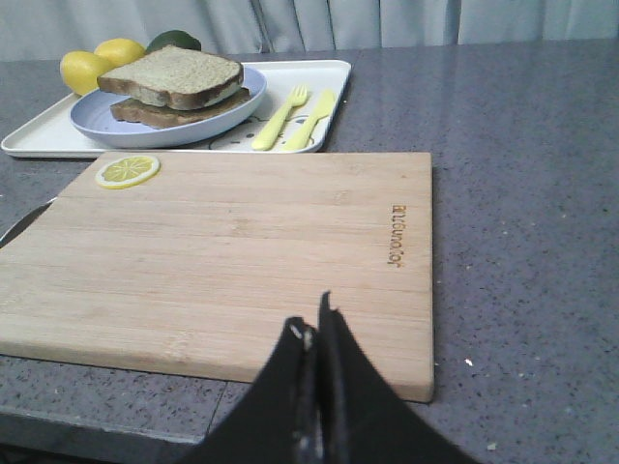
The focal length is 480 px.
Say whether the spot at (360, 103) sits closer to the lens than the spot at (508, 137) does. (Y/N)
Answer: N
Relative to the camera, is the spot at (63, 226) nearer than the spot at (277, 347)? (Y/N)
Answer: N
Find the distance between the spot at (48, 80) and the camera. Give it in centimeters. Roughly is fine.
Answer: 77
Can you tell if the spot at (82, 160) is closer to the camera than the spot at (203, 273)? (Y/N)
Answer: N
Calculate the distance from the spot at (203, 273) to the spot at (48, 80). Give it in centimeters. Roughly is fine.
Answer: 61
